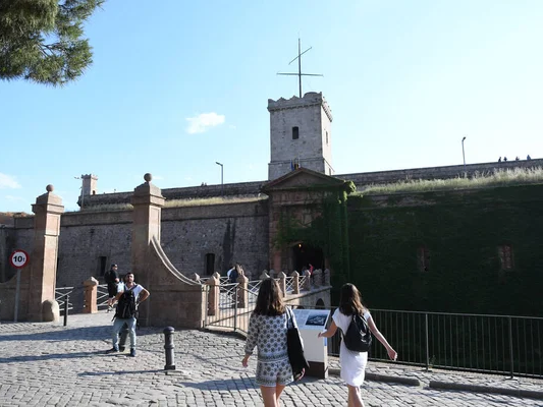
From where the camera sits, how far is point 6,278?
97.2 ft

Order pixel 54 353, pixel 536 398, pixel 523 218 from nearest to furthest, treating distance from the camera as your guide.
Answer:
pixel 536 398, pixel 54 353, pixel 523 218

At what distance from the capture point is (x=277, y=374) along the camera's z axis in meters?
4.87

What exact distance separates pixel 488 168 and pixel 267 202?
13.8 metres

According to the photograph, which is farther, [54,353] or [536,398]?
[54,353]

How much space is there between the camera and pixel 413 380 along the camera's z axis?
8.20 m

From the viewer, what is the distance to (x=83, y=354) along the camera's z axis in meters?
8.96

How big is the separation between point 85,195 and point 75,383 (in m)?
36.0

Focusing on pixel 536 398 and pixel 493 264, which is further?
pixel 493 264

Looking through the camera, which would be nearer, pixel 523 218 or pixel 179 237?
pixel 523 218

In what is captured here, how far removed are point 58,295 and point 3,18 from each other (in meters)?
19.7

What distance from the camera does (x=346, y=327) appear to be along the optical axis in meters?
5.51

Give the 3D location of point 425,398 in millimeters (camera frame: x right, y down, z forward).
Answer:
(2485, 3154, 7306)

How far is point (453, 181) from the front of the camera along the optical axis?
76.4ft

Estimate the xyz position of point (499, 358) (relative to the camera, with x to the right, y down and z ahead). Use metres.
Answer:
(9.65, 6.57, 19.18)

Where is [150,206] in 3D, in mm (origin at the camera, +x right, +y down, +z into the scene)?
(-3469, 72, 12748)

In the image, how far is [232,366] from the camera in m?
8.64

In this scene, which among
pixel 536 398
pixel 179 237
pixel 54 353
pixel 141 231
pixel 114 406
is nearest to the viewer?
pixel 114 406

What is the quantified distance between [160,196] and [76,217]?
64.3 ft

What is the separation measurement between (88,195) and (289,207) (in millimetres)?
23145

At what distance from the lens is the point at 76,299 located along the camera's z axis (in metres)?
27.9

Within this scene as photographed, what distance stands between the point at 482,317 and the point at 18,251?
1736 cm

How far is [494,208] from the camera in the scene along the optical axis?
21.8 m
